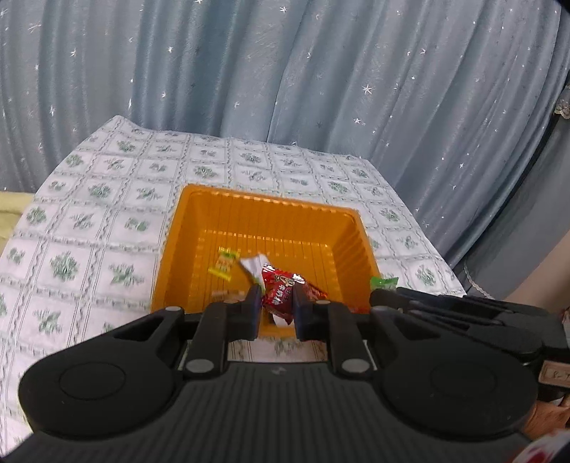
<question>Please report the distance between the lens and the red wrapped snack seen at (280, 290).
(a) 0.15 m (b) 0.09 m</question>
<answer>a</answer>
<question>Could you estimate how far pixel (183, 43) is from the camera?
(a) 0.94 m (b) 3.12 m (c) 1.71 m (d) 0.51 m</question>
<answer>d</answer>
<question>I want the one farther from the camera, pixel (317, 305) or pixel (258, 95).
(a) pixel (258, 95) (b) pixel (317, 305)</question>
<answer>a</answer>
